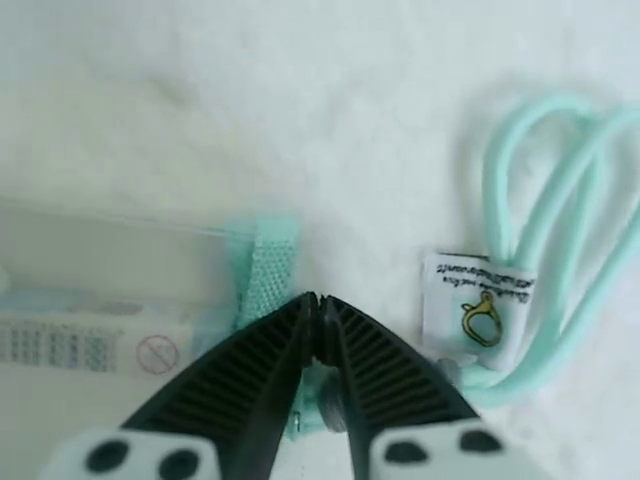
For point <565, 383> versus point <66, 368>, the deeper object is point <565, 383>.
Point <259, 26> has a depth from the camera of 12.6 centimeters.
The straight-line distance between point <66, 368> and point <107, 185> is 5.5 centimeters.
